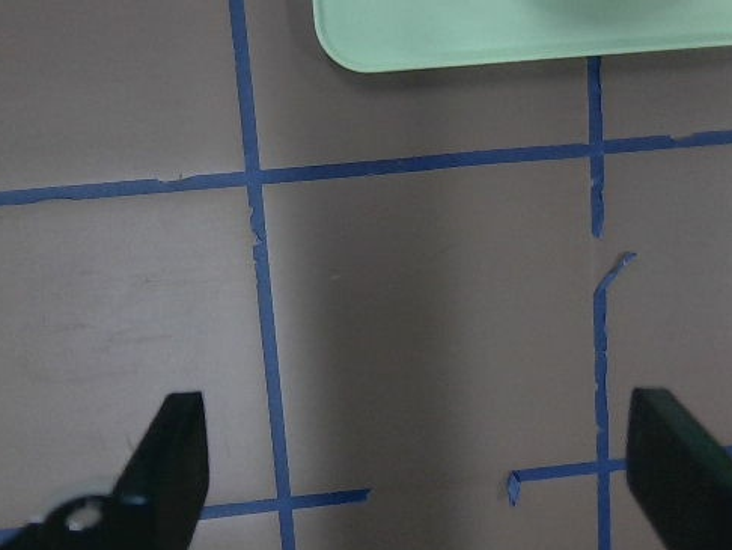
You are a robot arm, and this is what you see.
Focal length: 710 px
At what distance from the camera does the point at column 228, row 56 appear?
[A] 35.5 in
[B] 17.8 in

[B]

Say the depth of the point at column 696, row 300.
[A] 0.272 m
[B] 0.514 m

[B]

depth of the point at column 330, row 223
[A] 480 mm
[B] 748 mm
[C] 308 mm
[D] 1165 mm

[A]

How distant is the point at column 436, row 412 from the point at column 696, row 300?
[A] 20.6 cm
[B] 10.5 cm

[A]

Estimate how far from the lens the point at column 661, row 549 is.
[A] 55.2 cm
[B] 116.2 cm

[A]

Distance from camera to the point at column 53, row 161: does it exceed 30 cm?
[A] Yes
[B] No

[A]

